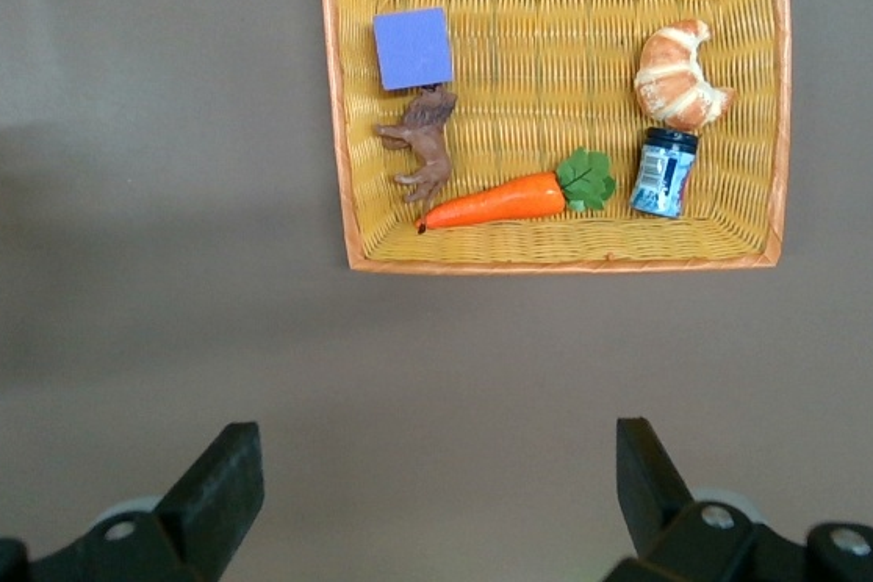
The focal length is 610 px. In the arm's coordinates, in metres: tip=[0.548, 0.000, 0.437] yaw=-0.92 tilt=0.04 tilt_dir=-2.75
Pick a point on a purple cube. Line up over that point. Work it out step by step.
Purple cube: at (412, 38)
Where the gripper would land: (469, 206)
Gap right in the image ≈ -0.045 m
Gap up in the image ≈ 0.149 m
Image right, in the arm's axes = (cos(yaw), sin(yaw)) = (cos(-0.92), sin(-0.92)) = (0.606, -0.796)
Image up, in the arm's axes = (-sin(yaw), cos(yaw)) = (0.796, 0.606)
Move = gap right · image right + gap up · image up = -0.045 · (0.606, -0.796) + 0.149 · (0.796, 0.606) = (0.091, 0.126) m
Target = tip + move = (0.548, 0.000) + (0.091, 0.126) = (0.639, 0.126) m
Distance to move = √(0.091² + 0.126²) = 0.155 m
Lined up already (within 0.02 m)? 0.155 ≥ 0.02, so no
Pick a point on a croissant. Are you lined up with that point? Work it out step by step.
Croissant: at (673, 89)
Where the gripper would land: (469, 206)
Gap right in the image ≈ 0.181 m
Gap up in the image ≈ 0.105 m
Image right, in the arm's axes = (cos(yaw), sin(yaw)) = (cos(-0.92), sin(-0.92)) = (0.606, -0.796)
Image up, in the arm's axes = (-sin(yaw), cos(yaw)) = (0.796, 0.606)
Move = gap right · image right + gap up · image up = 0.181 · (0.606, -0.796) + 0.105 · (0.796, 0.606) = (0.193, -0.080) m
Target = tip + move = (0.548, 0.000) + (0.193, -0.080) = (0.741, -0.080) m
Distance to move = √(0.193² + (-0.080)²) = 0.209 m
Lined up (within 0.02 m)? 0.209 ≥ 0.02, so no
